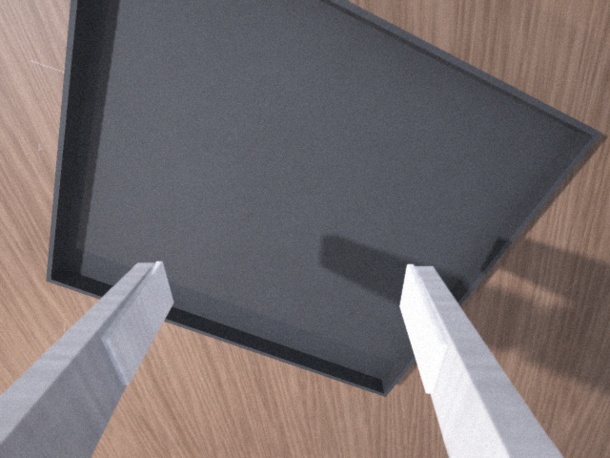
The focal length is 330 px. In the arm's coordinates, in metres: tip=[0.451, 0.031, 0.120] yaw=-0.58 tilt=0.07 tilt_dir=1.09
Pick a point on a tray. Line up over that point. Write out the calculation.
Tray: pixel (291, 171)
Spot straight below the gripper: (296, 211)
Error right in the picture: about -0.002 m
Error up in the picture: about 0.020 m
Picture right, in the arm's axes = (cos(yaw), sin(yaw)) = (cos(-0.58), sin(-0.58)) = (0.836, -0.548)
Picture up, in the arm's axes = (-sin(yaw), cos(yaw)) = (0.548, 0.836)
Move = error right * picture right + error up * picture up = -0.002 * (0.836, -0.548) + 0.020 * (0.548, 0.836) = (0.009, 0.018) m
Goal = tip + move = (0.451, 0.031) + (0.009, 0.018) = (0.460, 0.049) m
Length of the move = sqrt(0.009^2 + 0.018^2) = 0.02012 m
Lined up before the move (within 0.02 m)? 0.02012 >= 0.02, so no
